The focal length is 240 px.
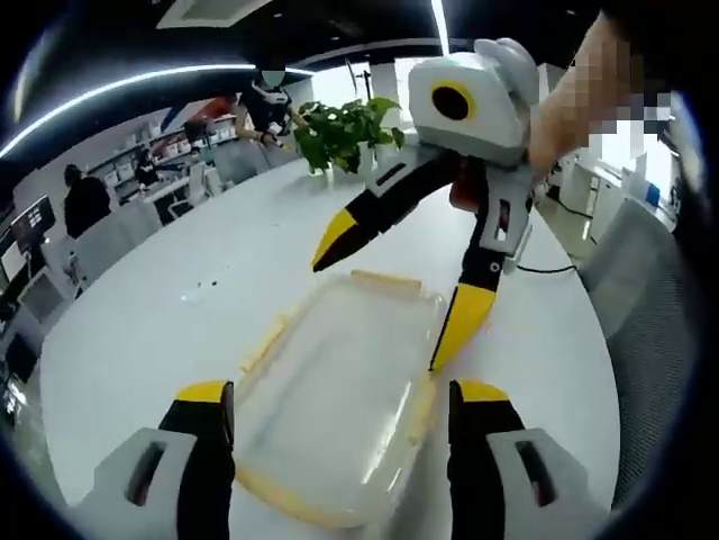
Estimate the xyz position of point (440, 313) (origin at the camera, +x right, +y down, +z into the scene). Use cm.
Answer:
(10.0, 4.6, 25.5)

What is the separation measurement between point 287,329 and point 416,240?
0.254 meters

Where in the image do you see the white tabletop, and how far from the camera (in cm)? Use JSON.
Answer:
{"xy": [157, 326], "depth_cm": 27.0}

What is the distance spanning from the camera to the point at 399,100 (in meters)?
4.475

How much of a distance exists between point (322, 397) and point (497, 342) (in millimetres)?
183

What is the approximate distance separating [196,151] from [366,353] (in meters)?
5.459

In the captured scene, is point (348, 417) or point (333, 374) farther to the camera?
point (333, 374)

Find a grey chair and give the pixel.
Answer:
(658, 326)

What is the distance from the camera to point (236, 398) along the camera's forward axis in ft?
0.611

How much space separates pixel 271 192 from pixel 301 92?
575.4 centimetres

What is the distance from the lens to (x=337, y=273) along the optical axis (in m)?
0.335

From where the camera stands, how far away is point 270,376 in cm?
20.9

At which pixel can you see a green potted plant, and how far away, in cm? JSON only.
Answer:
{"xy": [342, 131], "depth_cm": 58.5}

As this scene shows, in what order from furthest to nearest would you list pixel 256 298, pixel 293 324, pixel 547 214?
1. pixel 547 214
2. pixel 256 298
3. pixel 293 324

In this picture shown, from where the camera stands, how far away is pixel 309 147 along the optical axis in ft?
2.046

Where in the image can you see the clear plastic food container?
(342, 394)

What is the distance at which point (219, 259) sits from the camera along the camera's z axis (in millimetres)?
414

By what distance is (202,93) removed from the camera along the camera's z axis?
10.907 ft

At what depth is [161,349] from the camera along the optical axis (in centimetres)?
23.4

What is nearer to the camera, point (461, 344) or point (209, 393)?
point (209, 393)

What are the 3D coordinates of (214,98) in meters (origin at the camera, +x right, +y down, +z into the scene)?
(-3.105, -3.885, 3.557)
